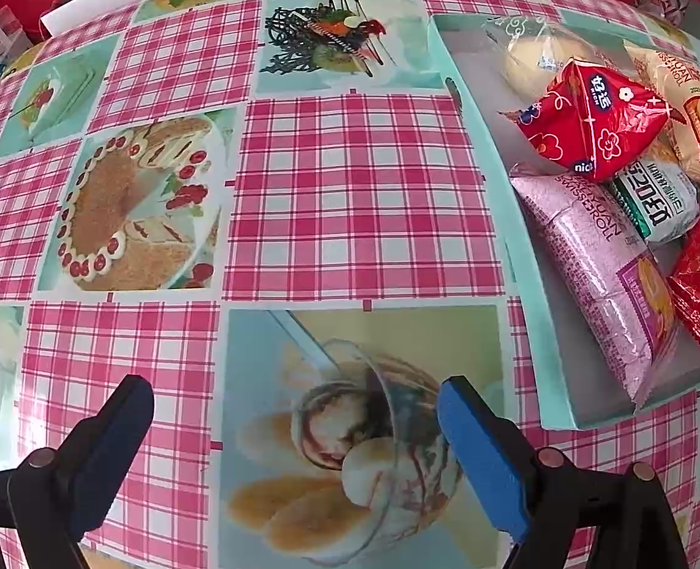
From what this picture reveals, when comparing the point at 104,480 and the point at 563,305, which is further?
the point at 563,305

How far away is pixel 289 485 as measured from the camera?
132mm

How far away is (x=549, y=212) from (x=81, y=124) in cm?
29.6

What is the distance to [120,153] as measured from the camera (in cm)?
19.1

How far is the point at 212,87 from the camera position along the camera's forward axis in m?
0.205

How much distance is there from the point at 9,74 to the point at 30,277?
294 millimetres

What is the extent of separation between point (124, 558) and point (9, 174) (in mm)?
286

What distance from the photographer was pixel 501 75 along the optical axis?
0.640 feet

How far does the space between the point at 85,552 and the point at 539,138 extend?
0.919 ft

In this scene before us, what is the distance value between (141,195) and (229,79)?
96 millimetres

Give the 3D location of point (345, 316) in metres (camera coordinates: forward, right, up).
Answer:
(0.155, -0.002, -0.013)

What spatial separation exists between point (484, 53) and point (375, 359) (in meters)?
0.203

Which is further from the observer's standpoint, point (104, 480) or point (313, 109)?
point (313, 109)

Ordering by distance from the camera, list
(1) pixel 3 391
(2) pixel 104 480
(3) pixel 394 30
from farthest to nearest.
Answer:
(3) pixel 394 30 > (1) pixel 3 391 > (2) pixel 104 480

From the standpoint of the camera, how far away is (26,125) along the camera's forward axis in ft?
0.684

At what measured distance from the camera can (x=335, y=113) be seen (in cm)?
19.3

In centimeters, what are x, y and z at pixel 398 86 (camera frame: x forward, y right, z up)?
(20.1, 3.3, 11.6)

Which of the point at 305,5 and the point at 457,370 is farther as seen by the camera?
the point at 305,5

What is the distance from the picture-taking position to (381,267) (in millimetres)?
161

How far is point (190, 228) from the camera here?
0.170m

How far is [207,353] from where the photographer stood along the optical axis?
0.150 metres

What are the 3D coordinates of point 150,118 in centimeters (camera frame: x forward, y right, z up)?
(20.0, -12.5, 10.8)

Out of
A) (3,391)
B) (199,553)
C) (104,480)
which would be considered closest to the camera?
(104,480)
